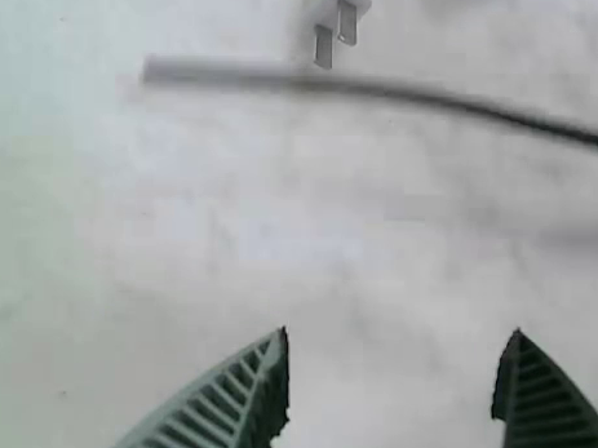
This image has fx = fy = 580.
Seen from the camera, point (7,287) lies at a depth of 7.7 inches.
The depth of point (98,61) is 8.0 inches.
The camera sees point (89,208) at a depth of 7.7 inches.
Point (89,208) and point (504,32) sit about 5.7 inches from each other.
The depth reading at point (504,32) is 7.2 inches.
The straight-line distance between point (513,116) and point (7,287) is 6.7 inches.
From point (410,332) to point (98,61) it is 5.4 inches.
